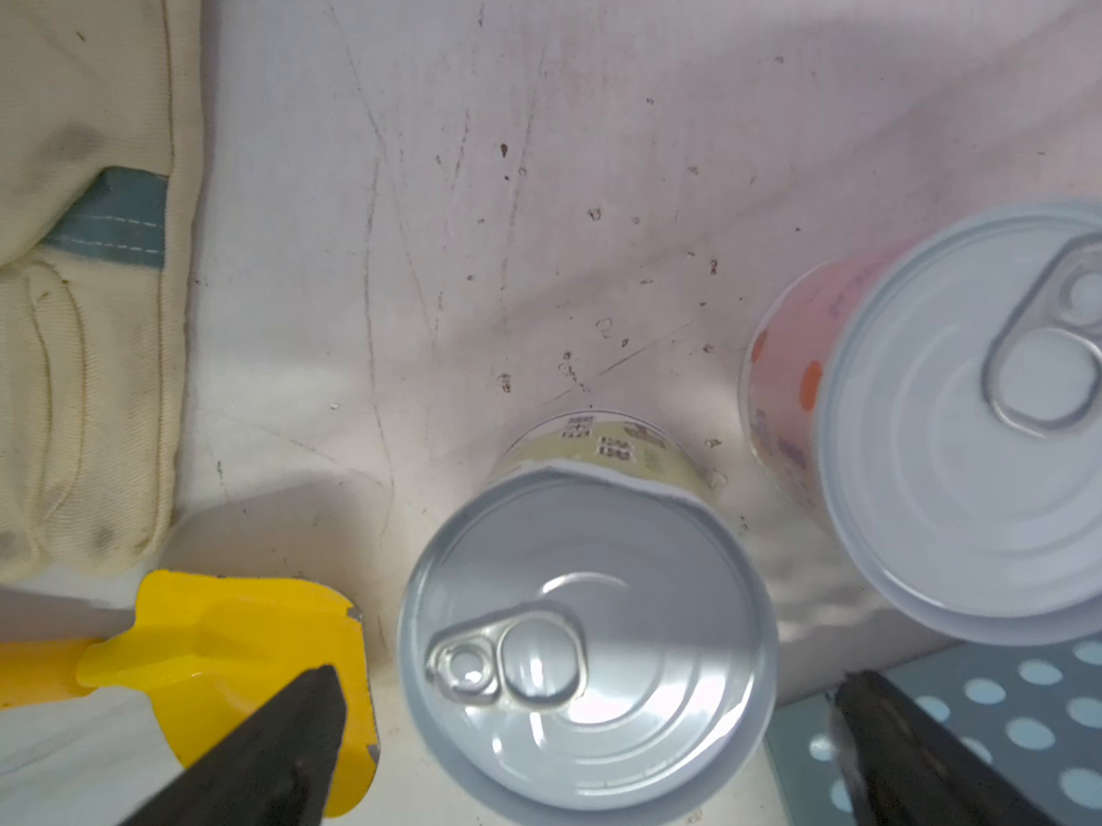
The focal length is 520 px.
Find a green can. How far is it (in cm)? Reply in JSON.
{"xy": [589, 646], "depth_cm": 10.2}
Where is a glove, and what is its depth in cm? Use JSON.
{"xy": [33, 275], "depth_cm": 14.5}
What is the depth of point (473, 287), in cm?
15.2
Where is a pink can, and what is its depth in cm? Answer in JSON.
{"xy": [1032, 425], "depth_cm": 9.2}
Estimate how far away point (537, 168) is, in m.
0.146
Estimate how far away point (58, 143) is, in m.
0.133
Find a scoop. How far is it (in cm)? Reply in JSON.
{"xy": [232, 654], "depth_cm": 16.6}
